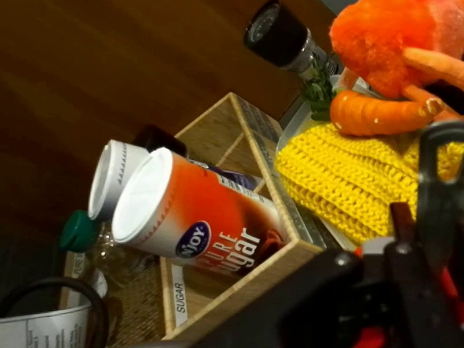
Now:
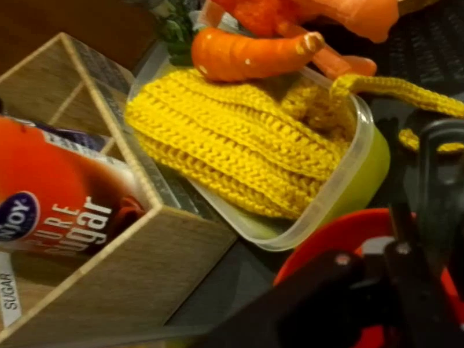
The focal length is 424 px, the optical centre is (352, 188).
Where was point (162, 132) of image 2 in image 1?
[302, 178]
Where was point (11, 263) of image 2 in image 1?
[182, 275]
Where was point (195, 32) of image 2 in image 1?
[334, 93]
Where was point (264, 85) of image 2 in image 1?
[389, 141]
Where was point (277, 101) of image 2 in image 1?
[400, 155]
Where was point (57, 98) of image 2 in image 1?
[222, 144]
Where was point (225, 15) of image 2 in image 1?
[359, 79]
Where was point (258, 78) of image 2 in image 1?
[385, 134]
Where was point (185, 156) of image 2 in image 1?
[319, 199]
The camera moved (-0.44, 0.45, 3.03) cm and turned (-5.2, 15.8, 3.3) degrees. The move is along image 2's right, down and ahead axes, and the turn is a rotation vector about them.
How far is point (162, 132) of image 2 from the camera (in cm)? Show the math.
In image 1: (302, 178)
Lens distortion: small
With the camera's turn undone = (302, 178) rotated by (5.2, -15.8, -3.3) degrees = (174, 144)
Parallax in x = 174 − 162 = 12 px
Pixels from centre = 174 − 352 = -178 px
Depth = (focal length × move right − pixels from centre × move ahead) ÷ parallax = (424 × (-0.44) − (-178) × 3.03) ÷ 12 = (-186.56 − (-539.34)) ÷ 12 = 352.78 ÷ 12 = 29.4 cm
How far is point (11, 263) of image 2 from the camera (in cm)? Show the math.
In image 1: (182, 275)
Lens distortion: small
With the camera's turn undone = (182, 275) rotated by (5.2, -15.8, -3.3) degrees = (35, 261)
Parallax in x = 35 − 11 = 24 px
Pixels from centre = 35 − 352 = -317 px
Depth = (focal length × move right − pixels from centre × move ahead) ÷ parallax = (424 × (-0.44) − (-317) × 3.03) ÷ 24 = (-186.56 − (-960.51)) ÷ 24 = 773.95 ÷ 24 = 32.2 cm
